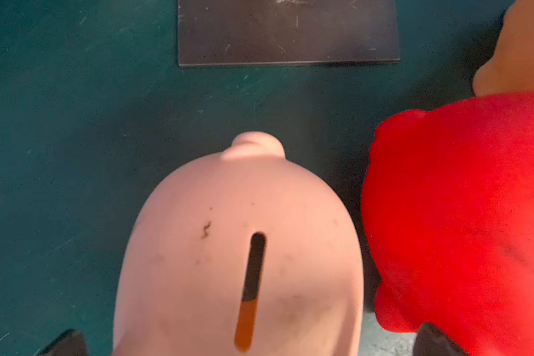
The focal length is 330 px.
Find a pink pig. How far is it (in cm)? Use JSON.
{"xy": [187, 286], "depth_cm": 9.6}
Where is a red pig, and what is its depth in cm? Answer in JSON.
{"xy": [516, 236], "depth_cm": 10.8}
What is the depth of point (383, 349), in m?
0.188
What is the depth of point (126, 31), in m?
0.213
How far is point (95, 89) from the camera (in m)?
0.208
